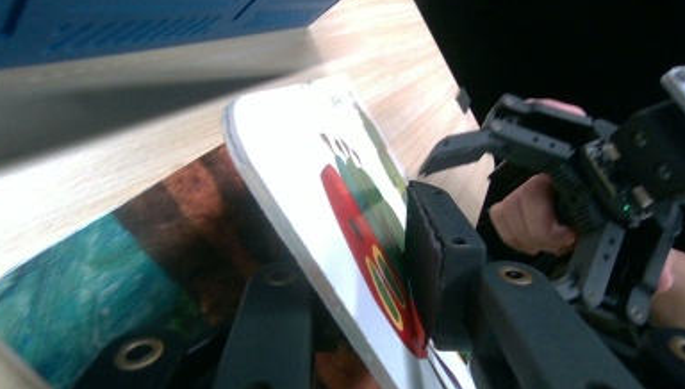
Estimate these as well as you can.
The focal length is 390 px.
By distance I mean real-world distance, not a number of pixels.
spatial distance pixel x=70, y=327 to pixel x=598, y=266	21.0 cm
pixel x=398, y=24 z distance from camera	36.5 cm
depth excess of pixel x=632, y=134 over pixel x=254, y=225	6.0 cm
